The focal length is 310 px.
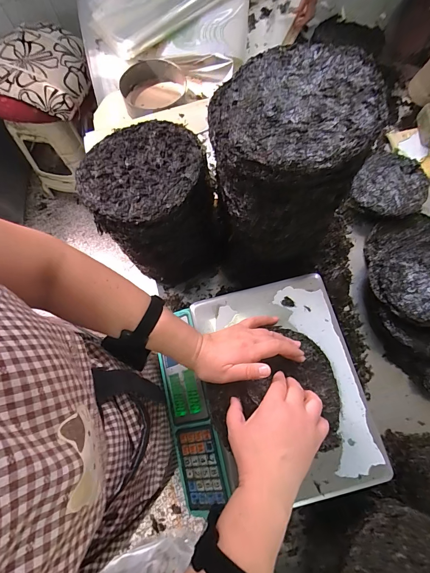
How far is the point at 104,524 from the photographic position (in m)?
0.34

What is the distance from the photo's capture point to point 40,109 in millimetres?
1048

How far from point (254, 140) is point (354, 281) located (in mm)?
482

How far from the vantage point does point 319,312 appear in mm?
521

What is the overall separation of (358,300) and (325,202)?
0.36 meters

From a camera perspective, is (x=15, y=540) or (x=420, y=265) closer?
(x=15, y=540)

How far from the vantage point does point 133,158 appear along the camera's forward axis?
49.6 centimetres

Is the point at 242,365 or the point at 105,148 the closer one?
the point at 242,365

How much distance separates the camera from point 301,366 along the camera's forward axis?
1.583ft

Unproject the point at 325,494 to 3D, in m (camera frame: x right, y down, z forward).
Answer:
(0.157, 0.295, 0.446)

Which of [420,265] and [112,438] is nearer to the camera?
[112,438]

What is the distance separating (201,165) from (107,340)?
29.4 cm

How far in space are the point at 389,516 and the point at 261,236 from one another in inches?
17.87

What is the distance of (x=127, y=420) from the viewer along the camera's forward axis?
38.7 cm

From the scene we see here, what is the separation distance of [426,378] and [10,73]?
57.07 inches

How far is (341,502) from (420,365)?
30.9 centimetres

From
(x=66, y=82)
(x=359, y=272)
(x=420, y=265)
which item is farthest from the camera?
(x=66, y=82)

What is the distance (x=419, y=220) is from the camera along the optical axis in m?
0.74

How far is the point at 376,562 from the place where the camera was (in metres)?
0.44

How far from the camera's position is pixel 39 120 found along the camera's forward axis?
1.09m

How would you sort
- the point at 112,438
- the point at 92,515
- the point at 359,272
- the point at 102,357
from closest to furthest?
the point at 92,515 < the point at 112,438 < the point at 102,357 < the point at 359,272

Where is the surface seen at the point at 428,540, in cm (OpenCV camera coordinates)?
(30.6, 36.3, 44.9)

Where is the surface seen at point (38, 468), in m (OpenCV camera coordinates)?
(-0.097, 0.101, 0.173)
